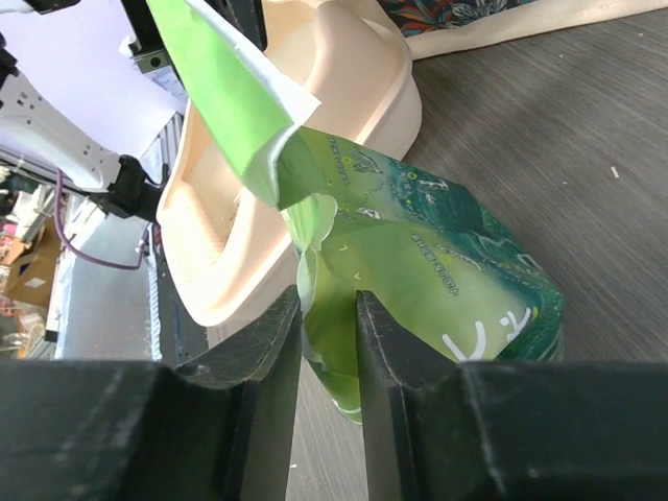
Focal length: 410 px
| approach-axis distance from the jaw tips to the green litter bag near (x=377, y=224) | 2.9 cm. |
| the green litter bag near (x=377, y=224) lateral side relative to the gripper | Right. |
